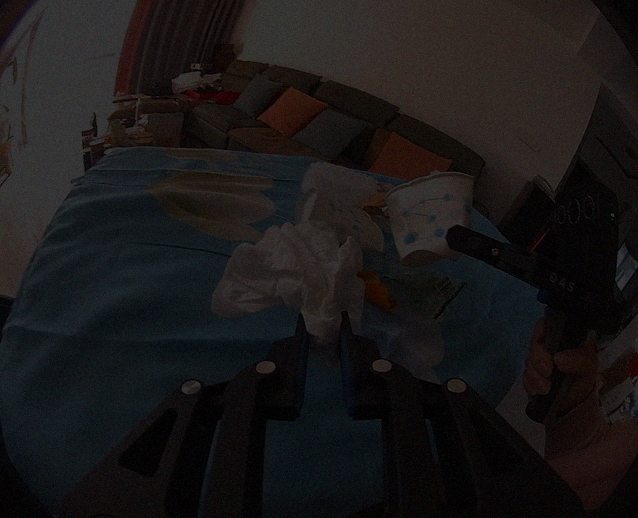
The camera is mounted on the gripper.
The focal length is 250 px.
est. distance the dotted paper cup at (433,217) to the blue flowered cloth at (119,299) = 24.0 cm
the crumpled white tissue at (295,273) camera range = 12.2 cm
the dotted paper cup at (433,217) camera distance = 18.3 cm
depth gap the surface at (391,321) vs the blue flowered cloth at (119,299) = 8.0 cm
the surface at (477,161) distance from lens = 122.5 cm
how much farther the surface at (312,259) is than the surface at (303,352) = 3.9 cm
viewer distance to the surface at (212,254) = 18.2 cm
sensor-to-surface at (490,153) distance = 123.8 cm
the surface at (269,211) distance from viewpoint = 25.6 cm
